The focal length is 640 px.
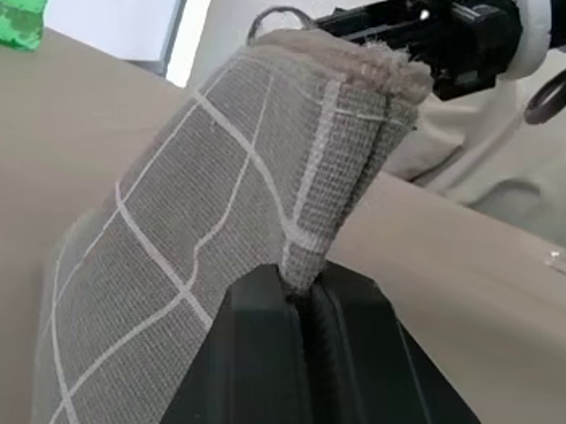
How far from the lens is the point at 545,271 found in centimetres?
57.7

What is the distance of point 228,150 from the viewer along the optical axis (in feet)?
0.469

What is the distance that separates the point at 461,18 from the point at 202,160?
0.189 metres

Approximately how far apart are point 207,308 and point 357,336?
0.055 m

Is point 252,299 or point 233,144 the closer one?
point 252,299

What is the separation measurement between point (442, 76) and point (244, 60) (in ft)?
0.598

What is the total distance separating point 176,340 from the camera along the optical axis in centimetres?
12.7

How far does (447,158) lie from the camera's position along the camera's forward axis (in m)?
0.972

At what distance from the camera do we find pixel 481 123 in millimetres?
957

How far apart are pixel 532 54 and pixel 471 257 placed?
0.888 feet

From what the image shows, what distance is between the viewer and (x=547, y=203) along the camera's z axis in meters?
0.969

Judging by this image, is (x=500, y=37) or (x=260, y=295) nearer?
(x=260, y=295)

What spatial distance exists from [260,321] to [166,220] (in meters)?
0.084

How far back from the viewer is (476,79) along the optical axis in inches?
12.20

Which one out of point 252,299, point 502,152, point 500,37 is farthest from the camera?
point 502,152

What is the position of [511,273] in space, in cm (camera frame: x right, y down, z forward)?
(18.9, 5.2, 54.0)

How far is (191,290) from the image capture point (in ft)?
0.431

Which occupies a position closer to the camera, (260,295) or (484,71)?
(260,295)

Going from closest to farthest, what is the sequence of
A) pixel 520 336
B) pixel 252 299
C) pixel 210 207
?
1. pixel 252 299
2. pixel 210 207
3. pixel 520 336

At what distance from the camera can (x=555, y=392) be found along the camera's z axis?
13.98 inches

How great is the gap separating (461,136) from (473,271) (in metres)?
0.488

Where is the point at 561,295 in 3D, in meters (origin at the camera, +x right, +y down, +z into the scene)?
(0.225, 0.069, 0.529)

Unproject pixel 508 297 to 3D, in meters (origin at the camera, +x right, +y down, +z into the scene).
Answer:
(0.165, 0.064, 0.480)
